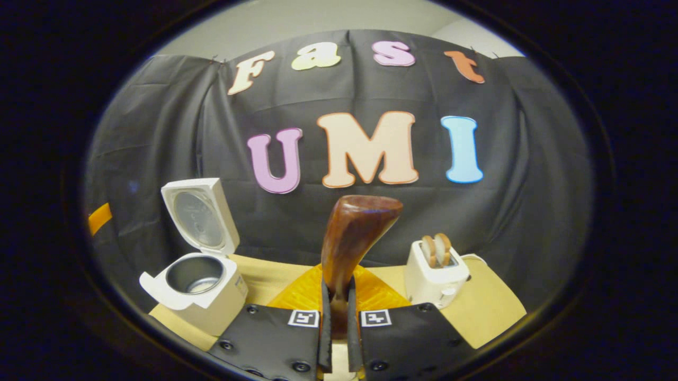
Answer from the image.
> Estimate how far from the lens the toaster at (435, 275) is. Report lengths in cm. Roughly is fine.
It's 30cm away.
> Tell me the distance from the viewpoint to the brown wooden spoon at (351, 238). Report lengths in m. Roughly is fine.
About 0.08m from the camera.
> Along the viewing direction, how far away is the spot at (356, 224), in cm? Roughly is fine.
It's roughly 7cm from the lens.
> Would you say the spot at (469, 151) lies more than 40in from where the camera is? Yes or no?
no
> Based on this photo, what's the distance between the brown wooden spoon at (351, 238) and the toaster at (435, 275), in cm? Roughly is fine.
36cm
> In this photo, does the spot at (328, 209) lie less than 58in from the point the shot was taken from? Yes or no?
yes
